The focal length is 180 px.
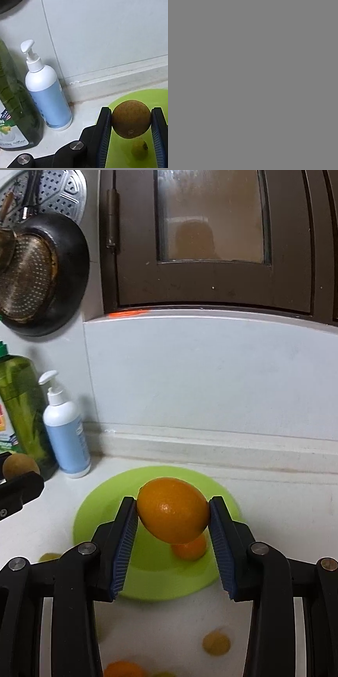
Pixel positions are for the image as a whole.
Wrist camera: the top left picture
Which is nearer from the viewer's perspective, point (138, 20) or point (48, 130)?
point (138, 20)

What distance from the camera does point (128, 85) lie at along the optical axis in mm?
404

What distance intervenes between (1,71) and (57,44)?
13.6 cm

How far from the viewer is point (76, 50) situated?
36.4 centimetres

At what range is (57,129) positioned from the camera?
35.6cm

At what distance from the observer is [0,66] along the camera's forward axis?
25.9 centimetres

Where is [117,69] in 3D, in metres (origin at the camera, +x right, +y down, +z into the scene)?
(0.076, -0.034, 0.395)

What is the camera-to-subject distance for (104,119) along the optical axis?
10.5cm

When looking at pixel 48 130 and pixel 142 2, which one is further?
pixel 48 130

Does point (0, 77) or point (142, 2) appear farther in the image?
point (142, 2)

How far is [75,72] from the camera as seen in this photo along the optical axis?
394 millimetres

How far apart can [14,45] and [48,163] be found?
0.32 meters

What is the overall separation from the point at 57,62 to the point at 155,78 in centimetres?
23.0

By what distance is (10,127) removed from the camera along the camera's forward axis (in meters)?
0.29

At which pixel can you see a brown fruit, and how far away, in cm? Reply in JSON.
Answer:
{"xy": [131, 119], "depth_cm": 10.6}

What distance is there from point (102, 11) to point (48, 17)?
106 millimetres

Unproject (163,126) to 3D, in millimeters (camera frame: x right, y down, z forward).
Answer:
(42, 24, 88)

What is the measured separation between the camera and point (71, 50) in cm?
36.4
